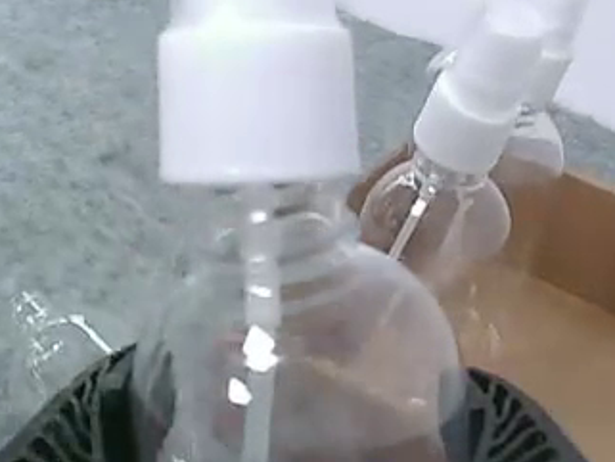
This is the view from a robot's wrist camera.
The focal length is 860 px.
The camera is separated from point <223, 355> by 10.2 centimeters.
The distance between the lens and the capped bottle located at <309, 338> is 10.1 centimeters.
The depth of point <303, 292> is 10.0 centimeters.
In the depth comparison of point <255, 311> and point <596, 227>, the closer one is point <255, 311>.
